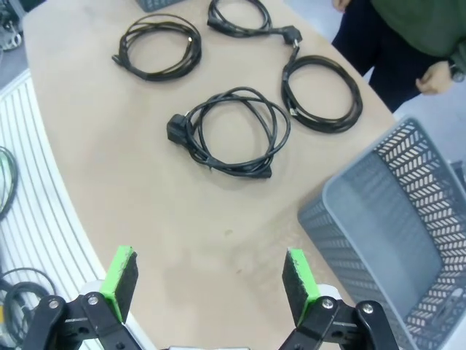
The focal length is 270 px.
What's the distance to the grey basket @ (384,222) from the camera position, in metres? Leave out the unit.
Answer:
0.399
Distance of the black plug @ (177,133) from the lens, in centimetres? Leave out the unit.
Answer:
38.3
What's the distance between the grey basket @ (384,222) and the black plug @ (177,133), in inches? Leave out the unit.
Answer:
14.5
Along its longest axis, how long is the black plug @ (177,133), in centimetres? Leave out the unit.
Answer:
4.6
